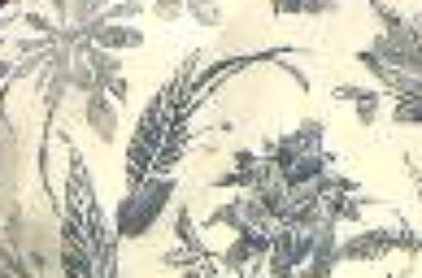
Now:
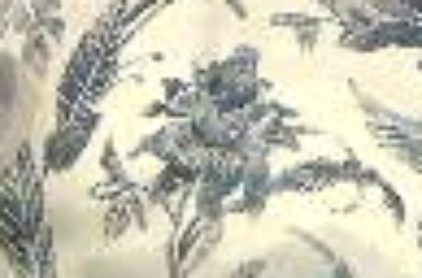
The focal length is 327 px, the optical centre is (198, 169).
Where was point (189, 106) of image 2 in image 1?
[259, 179]
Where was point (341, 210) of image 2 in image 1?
[397, 275]
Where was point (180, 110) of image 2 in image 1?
[251, 182]
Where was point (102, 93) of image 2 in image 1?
[172, 161]
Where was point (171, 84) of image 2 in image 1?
[242, 156]
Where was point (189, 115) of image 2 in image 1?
[260, 187]
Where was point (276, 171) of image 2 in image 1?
[341, 241]
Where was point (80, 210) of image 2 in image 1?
[155, 275]
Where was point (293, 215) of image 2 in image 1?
out of view
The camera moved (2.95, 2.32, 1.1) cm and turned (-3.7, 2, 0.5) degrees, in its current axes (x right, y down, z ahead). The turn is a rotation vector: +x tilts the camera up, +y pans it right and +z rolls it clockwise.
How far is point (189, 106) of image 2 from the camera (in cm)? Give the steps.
Match in image 1: (259, 179)
Lens distortion: small
With the camera's turn undone = (259, 179) rotated by (3.7, -2, -0.5) degrees = (247, 157)
Parallax in x = 247 − 189 = 58 px
Pixels from centre = 247 − 198 = 49 px
Depth = (focal length × move right − pixels from centre × move ahead) / parallax = (327 × 2.95 − 49 × 1.1) / 58 = (964.65 − 53.9) / 58 = 910.75 / 58 = 15.7 cm
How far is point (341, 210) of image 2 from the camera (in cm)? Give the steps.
Match in image 1: (397, 275)
Lens distortion: too large to triangulate
Depth by eye ≈ 13.5 cm
